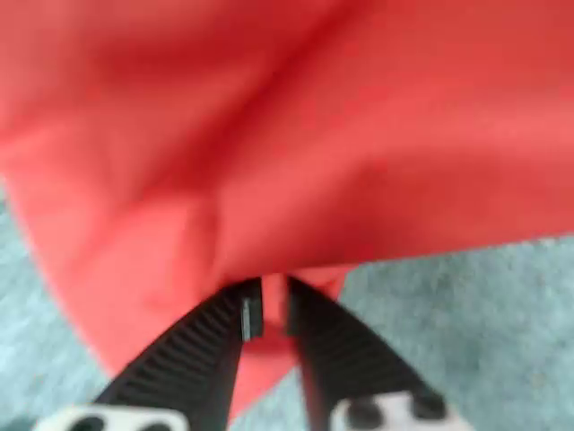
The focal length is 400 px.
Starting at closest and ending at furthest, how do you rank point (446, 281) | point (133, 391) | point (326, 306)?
point (133, 391), point (326, 306), point (446, 281)

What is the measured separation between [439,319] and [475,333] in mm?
17

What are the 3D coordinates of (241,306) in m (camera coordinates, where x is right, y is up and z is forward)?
(-0.013, -0.026, 0.117)

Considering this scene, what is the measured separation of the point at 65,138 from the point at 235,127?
56 millimetres

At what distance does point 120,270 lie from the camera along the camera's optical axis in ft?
0.480

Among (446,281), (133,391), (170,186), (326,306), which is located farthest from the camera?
(446,281)

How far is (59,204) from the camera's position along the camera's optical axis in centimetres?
14.0

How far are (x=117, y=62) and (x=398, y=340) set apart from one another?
147 millimetres

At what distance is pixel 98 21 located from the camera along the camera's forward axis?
115mm

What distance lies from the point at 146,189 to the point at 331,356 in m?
0.084

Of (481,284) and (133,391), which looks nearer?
(133,391)

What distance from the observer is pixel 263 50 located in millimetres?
122

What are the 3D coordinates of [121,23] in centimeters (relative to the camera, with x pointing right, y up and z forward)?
(-4.7, 5.5, 11.5)

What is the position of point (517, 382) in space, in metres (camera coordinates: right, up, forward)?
(0.102, -0.073, 0.179)

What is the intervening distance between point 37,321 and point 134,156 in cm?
8.8

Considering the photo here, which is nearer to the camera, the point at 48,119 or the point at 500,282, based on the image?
the point at 48,119

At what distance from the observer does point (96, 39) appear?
11.8 centimetres

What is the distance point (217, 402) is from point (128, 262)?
73mm

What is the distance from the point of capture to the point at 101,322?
15.4cm

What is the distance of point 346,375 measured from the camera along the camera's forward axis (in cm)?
8.6

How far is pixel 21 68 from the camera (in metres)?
0.120

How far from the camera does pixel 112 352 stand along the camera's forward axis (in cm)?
15.9

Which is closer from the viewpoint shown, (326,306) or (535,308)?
(326,306)
